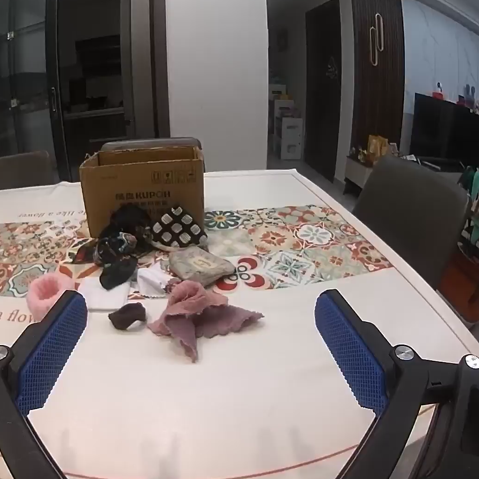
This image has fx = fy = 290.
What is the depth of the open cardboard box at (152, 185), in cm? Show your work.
True size ≈ 23.0 cm
Opposite edges: (82, 191), (203, 181)
Size in the image = √((203 − 82)² + (191 − 181)²) = 121 px
Distance = focal length × true size / size in the image = 290 × 23.0 / 121 = 55.1 cm
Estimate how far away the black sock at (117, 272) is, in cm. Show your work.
True size ≈ 6.7 cm
Opposite edges: (99, 282), (137, 263)
Size in the image = √((137 − 99)² + (282 − 263)²) = 42 px
Distance = focal length × true size / size in the image = 290 × 6.7 / 42 = 46.3 cm
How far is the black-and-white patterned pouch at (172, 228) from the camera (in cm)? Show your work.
True size ≈ 9.1 cm
Opposite edges: (149, 230), (199, 226)
Size in the image = √((199 − 149)² + (230 − 226)²) = 50 px
Distance = focal length × true size / size in the image = 290 × 9.1 / 50 = 52.8 cm
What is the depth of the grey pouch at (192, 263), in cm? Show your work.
True size ≈ 9.6 cm
Opposite edges: (169, 255), (225, 276)
Size in the image = √((225 − 169)² + (276 − 255)²) = 60 px
Distance = focal length × true size / size in the image = 290 × 9.6 / 60 = 46.4 cm
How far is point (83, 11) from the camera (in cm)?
291.6
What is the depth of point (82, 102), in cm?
362.4
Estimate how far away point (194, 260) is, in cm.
47.3
